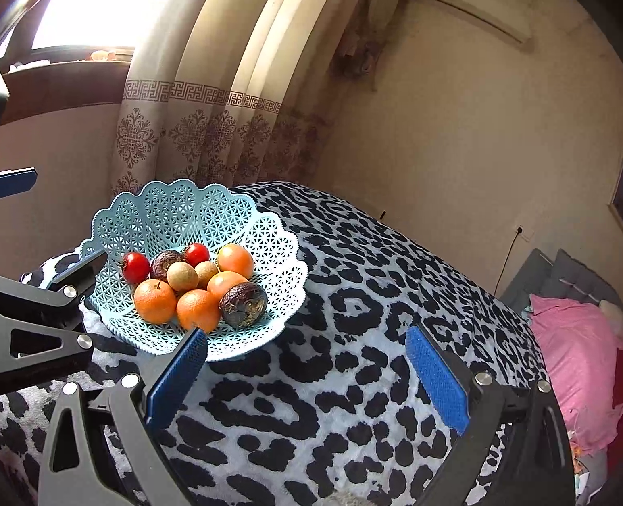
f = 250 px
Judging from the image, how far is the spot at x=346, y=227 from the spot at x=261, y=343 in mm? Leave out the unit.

334

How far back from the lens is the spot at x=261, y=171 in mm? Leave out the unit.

1152

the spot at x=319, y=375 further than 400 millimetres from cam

No.

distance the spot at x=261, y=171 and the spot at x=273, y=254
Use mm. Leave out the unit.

990

